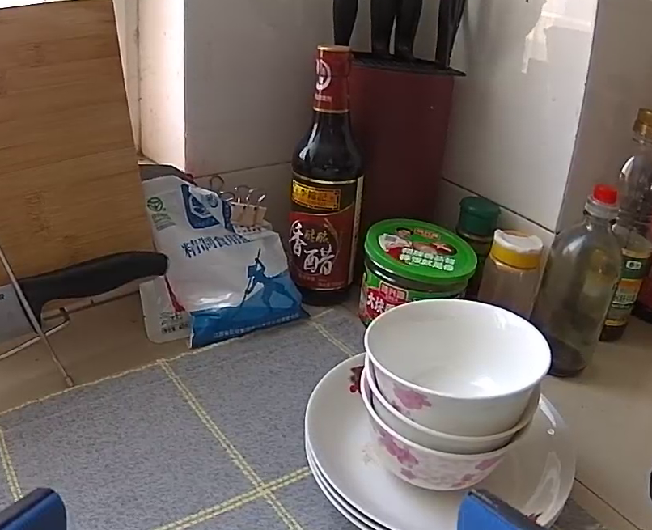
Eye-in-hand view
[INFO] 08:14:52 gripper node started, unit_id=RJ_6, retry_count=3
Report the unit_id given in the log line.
The unit_id is RJ_6.

Measure the straight-line distance from the grey checked cloth at (x=148, y=480) to the point at (x=440, y=143). Use centimeters. Round it. Digits only.
43

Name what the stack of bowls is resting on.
The bowls are resting on a stack of white plates.

Is it the point at (x=543, y=447) or the salt bag at (x=222, y=260) that's closer to the camera?
point at (x=543, y=447)

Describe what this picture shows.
A kitchen counter with a stack of floral bowls on plates, a grey cloth with yellow lines, a wooden board, a knife, a knife block, and various bottles, jars and bags of seasoning against a tiled wall.

Distance of the grey checked cloth at (x=148, y=480) from the lens, in centimeters? Round it. Digits only.
37

Nearer to camera: the point at (x=22, y=523), or the point at (x=633, y=61)?
point at (x=22, y=523)

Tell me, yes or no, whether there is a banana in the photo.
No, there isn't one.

